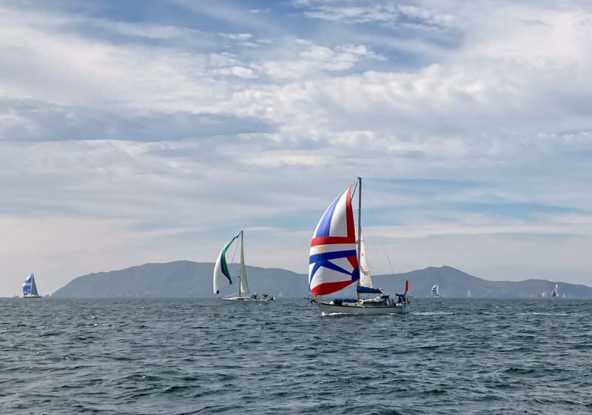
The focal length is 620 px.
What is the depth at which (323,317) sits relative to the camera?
69188 millimetres

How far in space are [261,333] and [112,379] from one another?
2499 cm

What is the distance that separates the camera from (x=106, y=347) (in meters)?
40.2

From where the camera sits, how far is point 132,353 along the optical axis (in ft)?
119

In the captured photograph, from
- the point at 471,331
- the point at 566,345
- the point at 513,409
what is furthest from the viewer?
the point at 471,331

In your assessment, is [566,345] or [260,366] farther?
[566,345]

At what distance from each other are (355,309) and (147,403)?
47539mm

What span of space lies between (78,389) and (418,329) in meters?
36.3

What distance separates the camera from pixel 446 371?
1167 inches

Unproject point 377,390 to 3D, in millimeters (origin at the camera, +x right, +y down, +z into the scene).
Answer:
(3256, 7278, 24844)

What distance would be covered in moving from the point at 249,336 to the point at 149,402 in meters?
26.4

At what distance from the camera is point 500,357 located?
1387 inches

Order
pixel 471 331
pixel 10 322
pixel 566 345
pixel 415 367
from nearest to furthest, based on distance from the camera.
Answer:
1. pixel 415 367
2. pixel 566 345
3. pixel 471 331
4. pixel 10 322

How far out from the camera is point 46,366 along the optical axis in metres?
31.2

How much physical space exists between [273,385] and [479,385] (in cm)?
857

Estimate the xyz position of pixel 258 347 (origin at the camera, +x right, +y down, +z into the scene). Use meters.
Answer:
(-2.41, 9.02, 40.25)

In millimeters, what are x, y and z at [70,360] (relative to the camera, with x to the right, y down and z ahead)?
(-12008, 8163, 33250)

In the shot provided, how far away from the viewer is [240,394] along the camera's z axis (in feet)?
78.2

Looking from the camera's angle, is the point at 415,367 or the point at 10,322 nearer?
the point at 415,367

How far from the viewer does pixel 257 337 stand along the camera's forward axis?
155 feet

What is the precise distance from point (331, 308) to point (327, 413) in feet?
155

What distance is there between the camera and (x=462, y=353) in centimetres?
3650

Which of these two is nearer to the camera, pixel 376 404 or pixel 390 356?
pixel 376 404
